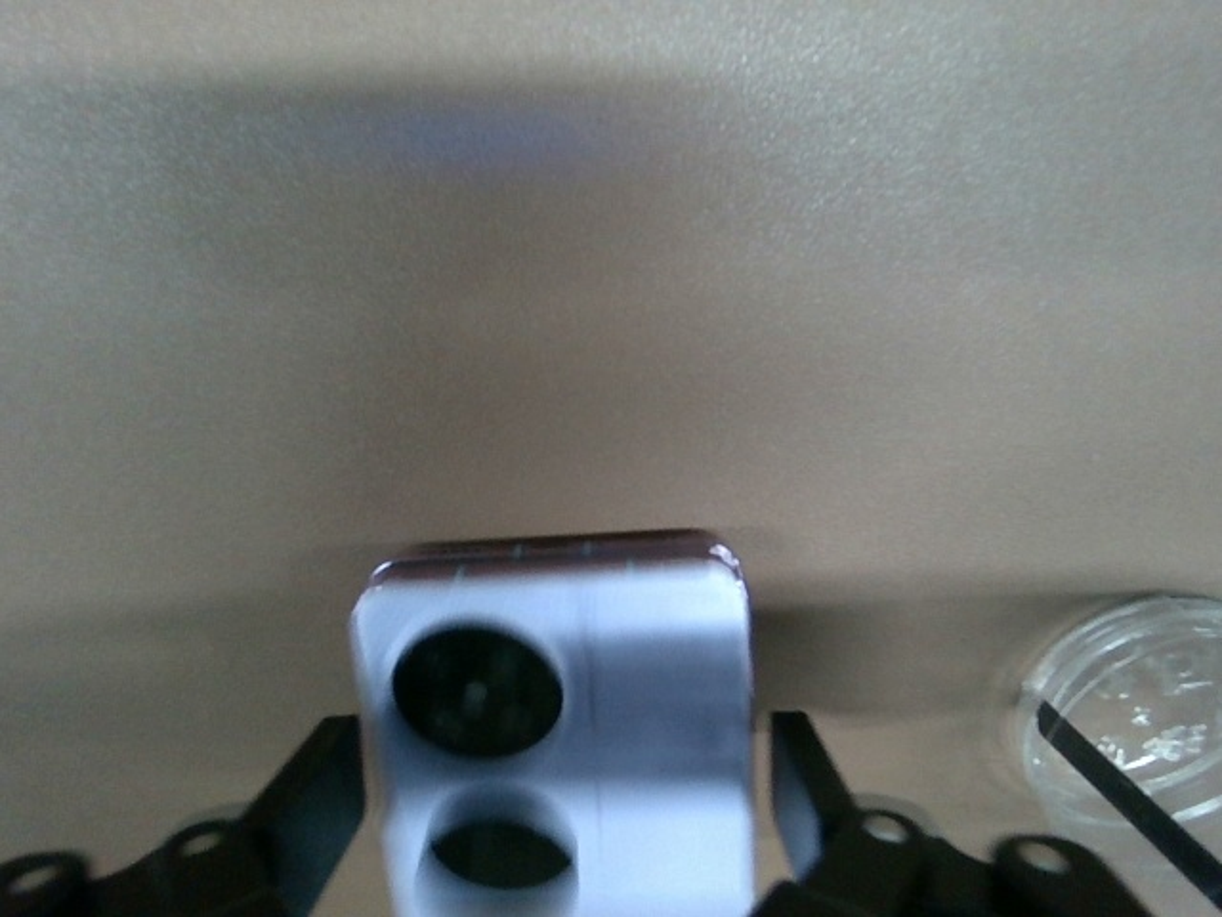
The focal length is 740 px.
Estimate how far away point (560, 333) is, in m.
0.135
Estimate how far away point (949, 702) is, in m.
0.168
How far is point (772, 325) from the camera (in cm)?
13.5
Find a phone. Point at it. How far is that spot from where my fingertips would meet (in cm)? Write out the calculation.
Where the fingertips would meet: pixel (567, 730), depth ≈ 16.4 cm
Phone: pixel (554, 682), depth ≈ 13.9 cm
Ahead = object depth − fingertip depth = 13.9 − 16.4 = -2.5 cm
Right of the fingertips ≈ -0.1 cm
Down from the fingertips ≈ -1.8 cm
Straight-line distance = √(ahead² + right² + down²) = √((-2.5)² + (-0.1)² + (-1.8)²) = 3.1 cm
